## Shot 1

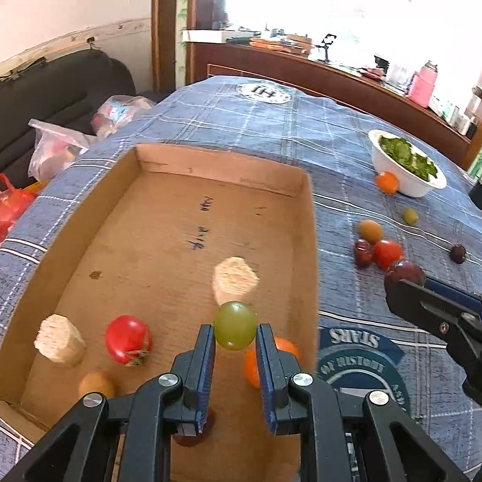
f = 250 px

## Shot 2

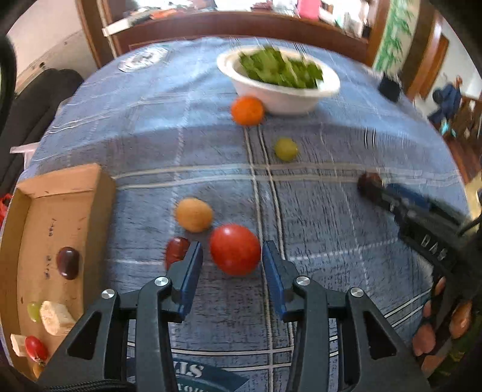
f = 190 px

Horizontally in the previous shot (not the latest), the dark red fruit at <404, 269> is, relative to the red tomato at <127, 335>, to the right.
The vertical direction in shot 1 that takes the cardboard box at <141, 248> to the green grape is down.
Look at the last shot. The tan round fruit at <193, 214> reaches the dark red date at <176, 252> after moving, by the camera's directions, 1.1 cm to the left, 2.5 cm down and 1.0 cm back.
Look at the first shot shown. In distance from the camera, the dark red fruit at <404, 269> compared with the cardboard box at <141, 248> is closer.
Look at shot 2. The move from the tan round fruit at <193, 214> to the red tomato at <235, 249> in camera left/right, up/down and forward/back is 2.9 cm to the right, 1.9 cm down and 1.9 cm back.
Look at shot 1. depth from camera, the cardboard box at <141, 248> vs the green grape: farther
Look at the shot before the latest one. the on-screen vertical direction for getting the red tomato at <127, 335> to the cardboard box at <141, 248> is up
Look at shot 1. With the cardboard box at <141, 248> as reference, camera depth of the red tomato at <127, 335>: closer.
